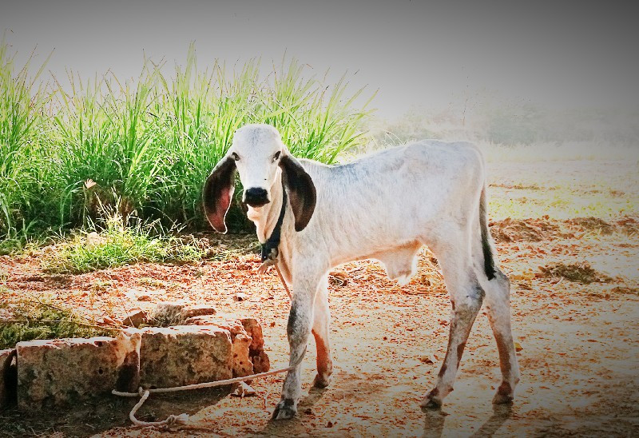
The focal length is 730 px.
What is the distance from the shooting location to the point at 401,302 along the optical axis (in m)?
4.04

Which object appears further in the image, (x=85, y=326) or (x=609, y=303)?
(x=609, y=303)

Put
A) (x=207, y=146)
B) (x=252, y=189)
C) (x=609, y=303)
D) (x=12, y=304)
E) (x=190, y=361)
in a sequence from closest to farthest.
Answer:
(x=252, y=189), (x=190, y=361), (x=12, y=304), (x=609, y=303), (x=207, y=146)

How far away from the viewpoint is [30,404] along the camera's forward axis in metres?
2.42

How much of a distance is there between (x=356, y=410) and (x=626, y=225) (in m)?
3.87

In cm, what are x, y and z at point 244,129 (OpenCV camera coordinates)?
(-24, -28, 233)

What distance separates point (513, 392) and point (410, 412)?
14.9 inches

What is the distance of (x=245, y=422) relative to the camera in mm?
2420

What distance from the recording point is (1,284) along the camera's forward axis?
402 cm

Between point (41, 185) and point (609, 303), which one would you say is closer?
point (609, 303)

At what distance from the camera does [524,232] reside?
5355 millimetres

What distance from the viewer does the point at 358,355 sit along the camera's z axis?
3129 mm

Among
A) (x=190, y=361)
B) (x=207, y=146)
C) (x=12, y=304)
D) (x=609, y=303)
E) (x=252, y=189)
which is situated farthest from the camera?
(x=207, y=146)

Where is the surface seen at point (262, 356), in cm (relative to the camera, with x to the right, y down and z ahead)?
(-22, 53, 283)

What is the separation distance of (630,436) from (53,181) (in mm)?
4136

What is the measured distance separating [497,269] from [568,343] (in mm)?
927

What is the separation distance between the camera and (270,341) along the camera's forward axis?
3.31 meters

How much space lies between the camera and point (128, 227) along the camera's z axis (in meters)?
4.79

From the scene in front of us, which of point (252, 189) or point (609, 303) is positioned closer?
point (252, 189)

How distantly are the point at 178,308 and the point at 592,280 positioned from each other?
266 cm

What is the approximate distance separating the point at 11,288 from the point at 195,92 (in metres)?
2.02

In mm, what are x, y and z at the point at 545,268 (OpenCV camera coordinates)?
(1410, 307, 4562)

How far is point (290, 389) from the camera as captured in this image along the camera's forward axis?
8.00 ft
